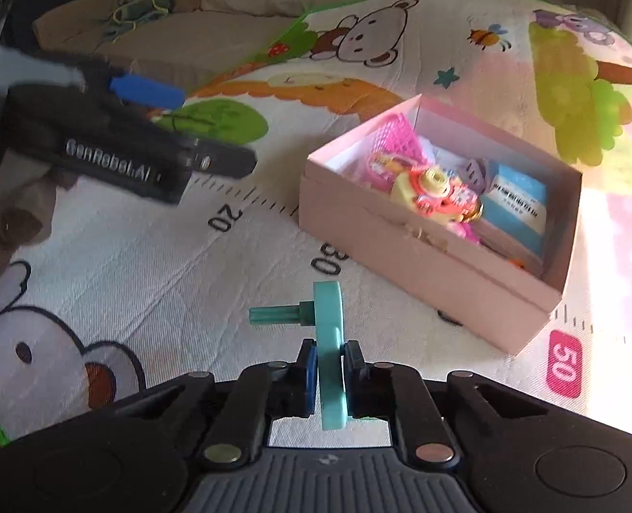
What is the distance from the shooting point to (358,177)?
0.966 feet

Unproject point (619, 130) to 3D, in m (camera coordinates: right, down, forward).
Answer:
(0.405, -0.173, 0.330)

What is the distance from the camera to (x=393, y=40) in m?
0.615

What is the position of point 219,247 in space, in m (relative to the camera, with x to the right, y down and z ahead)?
(-0.077, -0.007, 0.281)

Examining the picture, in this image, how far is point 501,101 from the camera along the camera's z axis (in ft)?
1.470

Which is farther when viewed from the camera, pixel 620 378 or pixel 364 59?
pixel 364 59

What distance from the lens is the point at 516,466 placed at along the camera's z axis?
4.7cm

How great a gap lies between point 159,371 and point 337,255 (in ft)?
0.516

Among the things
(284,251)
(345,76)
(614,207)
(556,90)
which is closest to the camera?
(284,251)

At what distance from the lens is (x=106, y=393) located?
19.1 cm

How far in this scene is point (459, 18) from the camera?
1.683ft

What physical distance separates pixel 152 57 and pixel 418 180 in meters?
1.088

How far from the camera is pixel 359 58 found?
0.660 meters

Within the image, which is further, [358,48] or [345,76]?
[358,48]

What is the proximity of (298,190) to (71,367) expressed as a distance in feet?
0.810

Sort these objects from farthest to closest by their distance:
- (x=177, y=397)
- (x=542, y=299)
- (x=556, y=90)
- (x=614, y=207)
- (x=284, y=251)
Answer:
(x=556, y=90) > (x=614, y=207) > (x=284, y=251) > (x=542, y=299) > (x=177, y=397)

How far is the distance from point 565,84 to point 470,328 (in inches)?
16.47

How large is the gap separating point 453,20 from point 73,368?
2.402ft

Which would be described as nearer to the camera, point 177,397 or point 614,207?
point 177,397

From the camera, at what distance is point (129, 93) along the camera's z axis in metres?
0.202

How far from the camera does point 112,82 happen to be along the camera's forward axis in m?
0.187

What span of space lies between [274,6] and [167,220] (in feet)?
4.547

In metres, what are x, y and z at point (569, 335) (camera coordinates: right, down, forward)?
(0.205, 0.063, 0.233)
